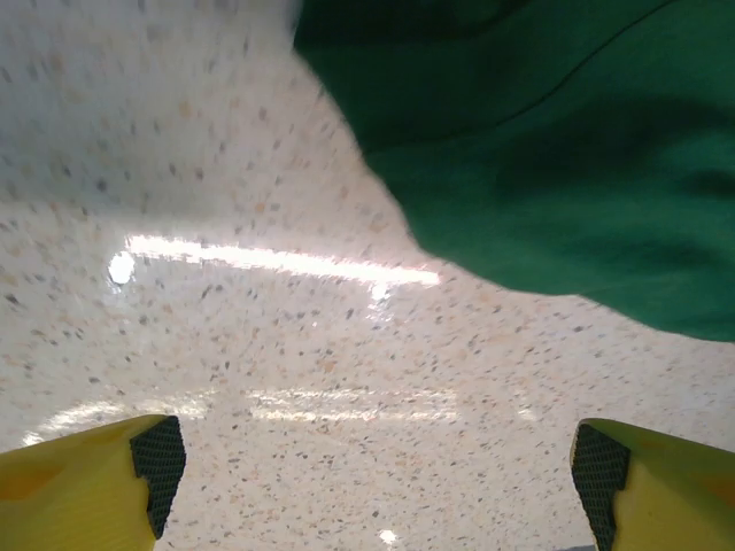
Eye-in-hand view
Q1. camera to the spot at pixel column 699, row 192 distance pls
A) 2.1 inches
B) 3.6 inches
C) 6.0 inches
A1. C

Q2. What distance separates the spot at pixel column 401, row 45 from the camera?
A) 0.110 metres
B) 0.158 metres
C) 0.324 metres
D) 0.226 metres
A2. A

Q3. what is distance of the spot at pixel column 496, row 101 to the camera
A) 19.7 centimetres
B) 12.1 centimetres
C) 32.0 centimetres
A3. B

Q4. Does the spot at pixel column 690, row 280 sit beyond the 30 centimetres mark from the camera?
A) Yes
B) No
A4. B

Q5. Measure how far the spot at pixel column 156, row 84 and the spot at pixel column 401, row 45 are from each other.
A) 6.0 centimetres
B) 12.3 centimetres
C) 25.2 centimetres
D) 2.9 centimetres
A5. A

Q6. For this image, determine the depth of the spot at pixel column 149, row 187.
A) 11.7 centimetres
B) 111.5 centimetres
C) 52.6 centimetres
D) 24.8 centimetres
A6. A

